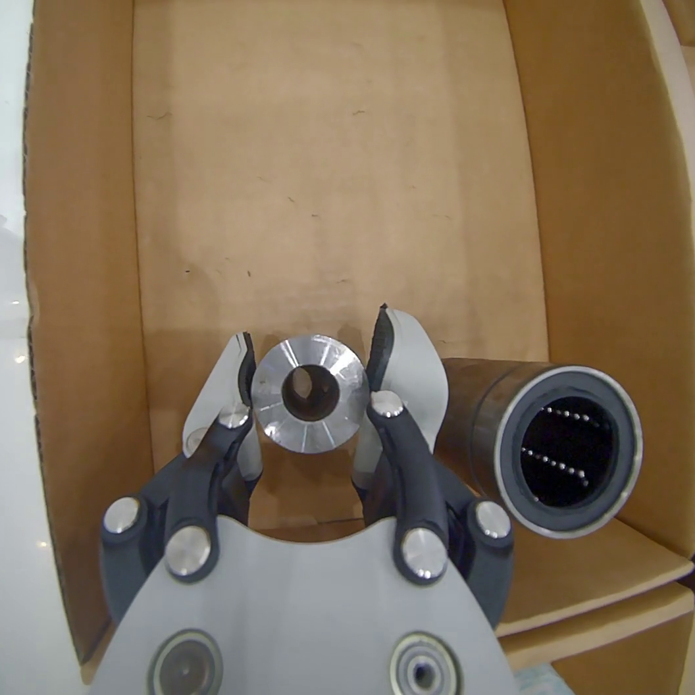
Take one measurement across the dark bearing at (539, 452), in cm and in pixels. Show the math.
Real size ≈ 4.9 cm
Edge pixels: (533, 530), (546, 362)
Size in pixels = √((546 − 533)² + (530 − 362)²) = 169 px
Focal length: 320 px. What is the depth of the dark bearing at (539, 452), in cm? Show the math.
Distance = focal length × real size / size in pixels = 320 × 4.9 / 169 = 9.3 cm
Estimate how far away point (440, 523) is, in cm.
6.2
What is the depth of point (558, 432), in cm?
10.2
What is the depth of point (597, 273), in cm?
13.3
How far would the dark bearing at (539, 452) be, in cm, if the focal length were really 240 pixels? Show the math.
Distance = focal length × real size / size in pixels = 240 × 4.9 / 169 = 7.0 cm
